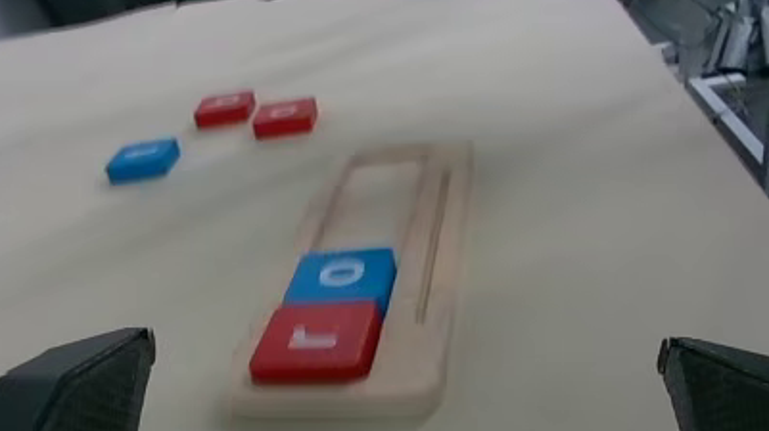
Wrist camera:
How wide does the hand have to open to take the small red block at (313, 345) in inches? Format: JSON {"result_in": 1.3}
Find the depth of the blue block at (326, 274). Measure in inches. Format: JSON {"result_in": 9.3}
depth from camera for the small red block at (313, 345)
Measure in inches. Format: JSON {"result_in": 8.1}
